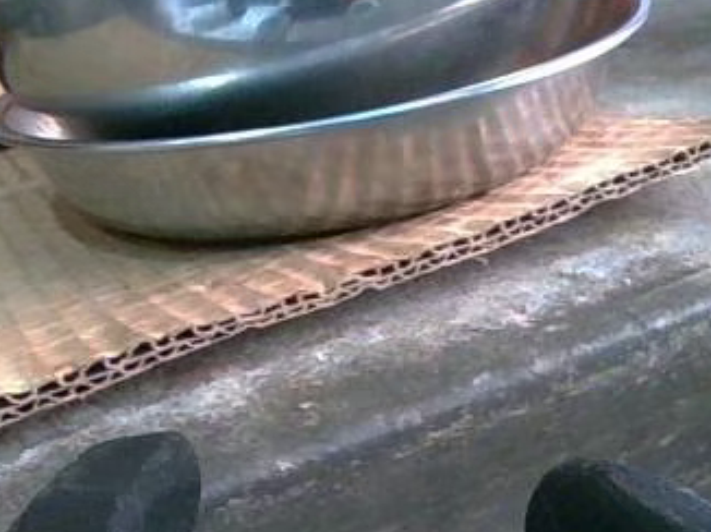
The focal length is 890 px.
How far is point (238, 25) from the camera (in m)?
0.17
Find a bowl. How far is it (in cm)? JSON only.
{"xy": [389, 162], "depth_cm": 17.3}
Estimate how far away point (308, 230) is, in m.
0.19
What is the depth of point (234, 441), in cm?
14.3
